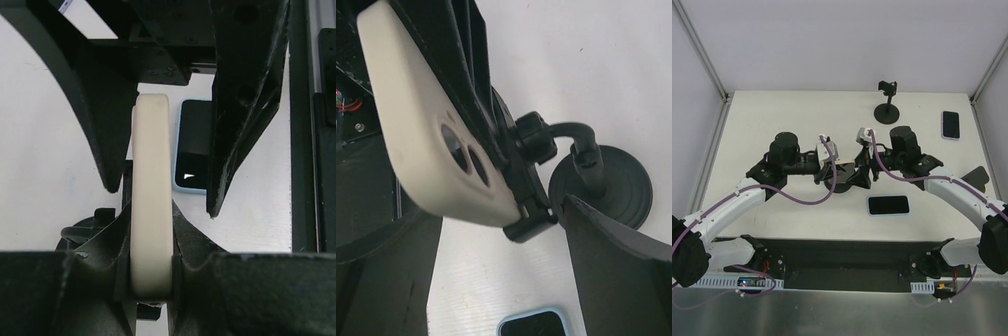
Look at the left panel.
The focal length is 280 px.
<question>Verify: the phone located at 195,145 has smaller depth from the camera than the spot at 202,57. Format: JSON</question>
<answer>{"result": false}</answer>
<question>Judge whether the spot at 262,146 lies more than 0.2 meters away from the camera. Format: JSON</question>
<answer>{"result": true}</answer>
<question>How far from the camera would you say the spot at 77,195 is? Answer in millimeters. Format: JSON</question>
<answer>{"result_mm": 378}</answer>
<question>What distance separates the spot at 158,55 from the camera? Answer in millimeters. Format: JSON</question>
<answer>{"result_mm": 152}</answer>
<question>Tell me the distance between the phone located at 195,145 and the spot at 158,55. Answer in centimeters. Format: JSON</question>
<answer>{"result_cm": 24.9}</answer>
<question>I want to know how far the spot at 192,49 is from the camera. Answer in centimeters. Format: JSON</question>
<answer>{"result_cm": 15.9}</answer>
